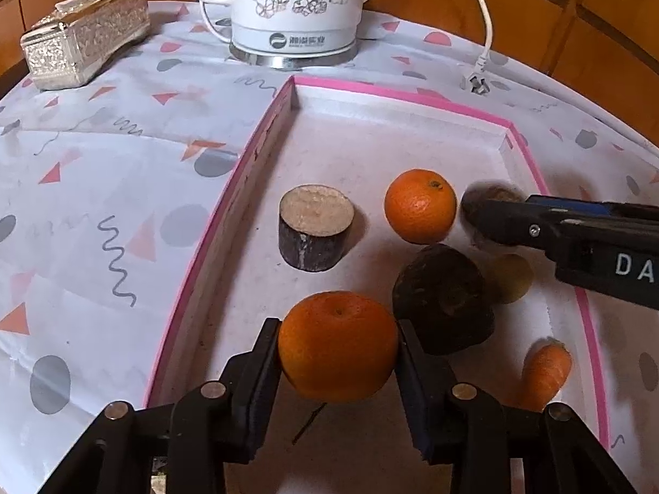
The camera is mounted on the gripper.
If you had to point to where the glittery box near (118,20) is, would you point right or left of centre?
Answer: Left.
Would the test x < width / 2 evaluate to true for the glittery box near (118,20)?
Answer: Yes.
